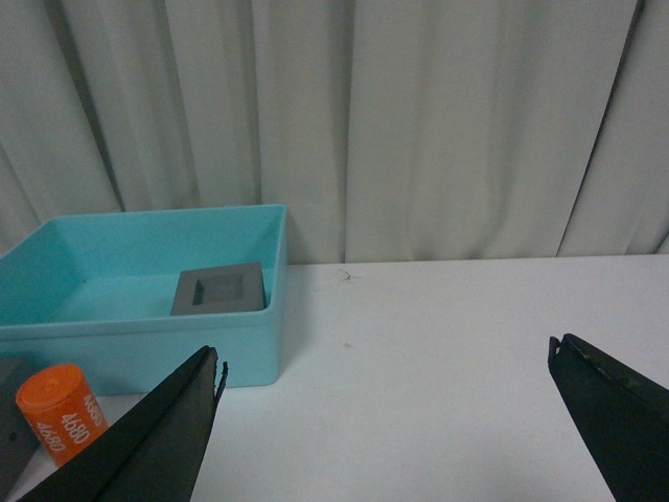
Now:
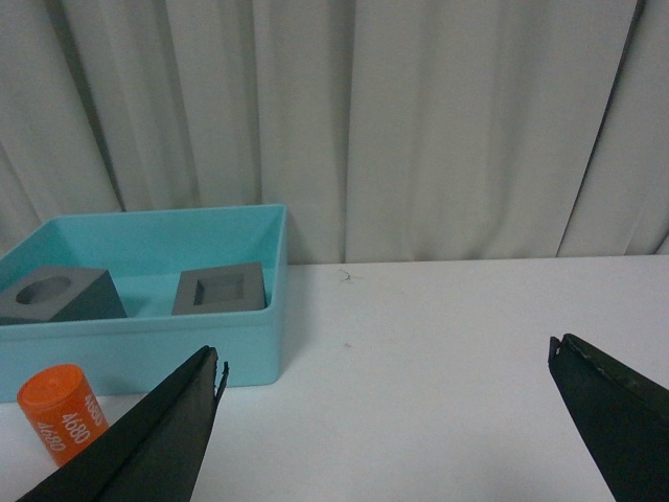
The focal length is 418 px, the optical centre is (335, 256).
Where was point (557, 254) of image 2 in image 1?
[557, 254]
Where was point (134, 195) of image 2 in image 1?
[133, 195]
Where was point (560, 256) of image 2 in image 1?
[561, 256]
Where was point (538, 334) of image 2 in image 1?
[538, 334]
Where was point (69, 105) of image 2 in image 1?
[68, 105]
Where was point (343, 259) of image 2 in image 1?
[343, 259]
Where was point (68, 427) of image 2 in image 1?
[67, 427]
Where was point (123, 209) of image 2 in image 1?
[123, 209]
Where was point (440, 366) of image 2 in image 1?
[440, 366]
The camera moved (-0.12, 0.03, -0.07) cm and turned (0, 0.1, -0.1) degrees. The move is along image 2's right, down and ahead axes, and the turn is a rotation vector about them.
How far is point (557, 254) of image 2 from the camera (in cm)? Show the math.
Match in image 1: (557, 254)
Lens distortion: small
Corrected for the turn = (557, 254) rotated by (0, -0.1, 0.1) degrees = (556, 254)
Parallax in x = 556 − 557 = -1 px, too small to triangulate
Depth ≈ 62.6 cm
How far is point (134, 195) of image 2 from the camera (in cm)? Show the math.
Match in image 1: (133, 195)
Lens distortion: small
Corrected for the turn = (133, 195) rotated by (0, -0.1, 0.1) degrees = (132, 195)
Parallax in x = 132 − 134 = -2 px, too small to triangulate
Depth ≈ 57.0 cm
